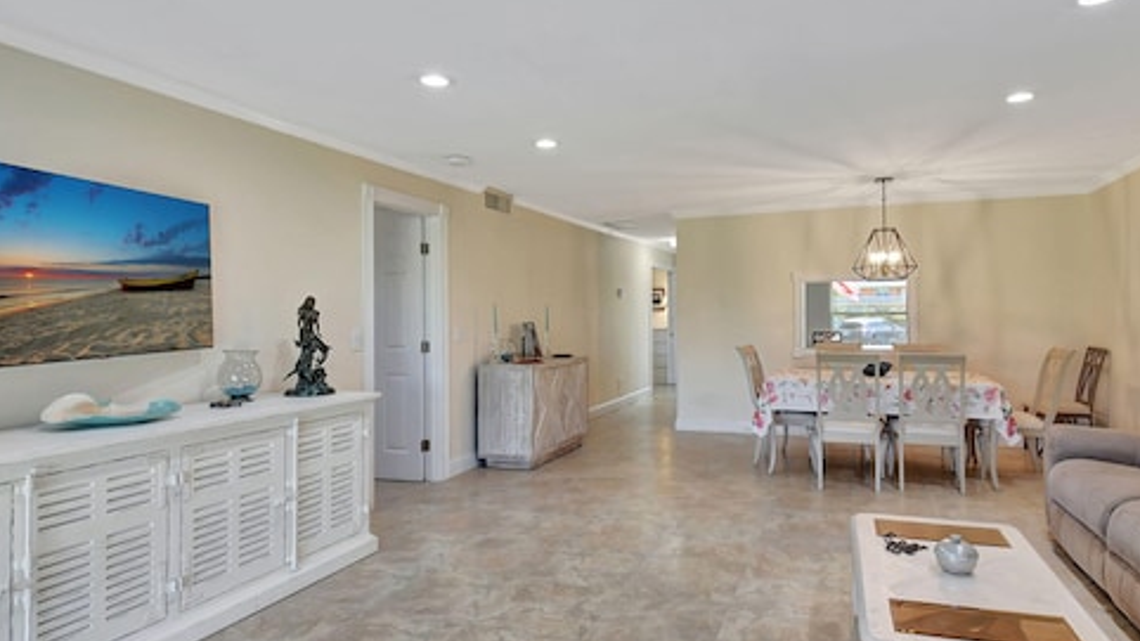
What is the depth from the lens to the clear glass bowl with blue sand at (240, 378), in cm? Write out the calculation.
Opposite edges: (236, 349), (236, 406)
Physical size across the line of sight ≈ 27.0 cm
Apparent size = 406 − 349 = 57 px
Focal length ≈ 670 px
Distance from the camera = focal length × physical size / apparent size = 670 × 27.0 / 57 = 317.4 cm
